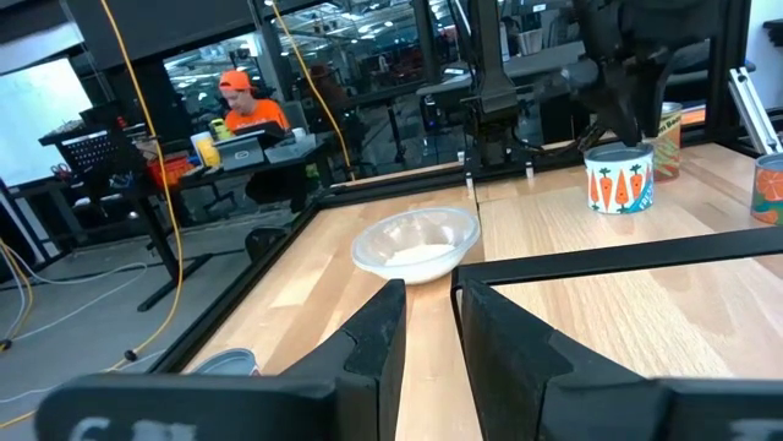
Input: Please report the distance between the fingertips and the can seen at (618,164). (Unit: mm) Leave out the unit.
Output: 354
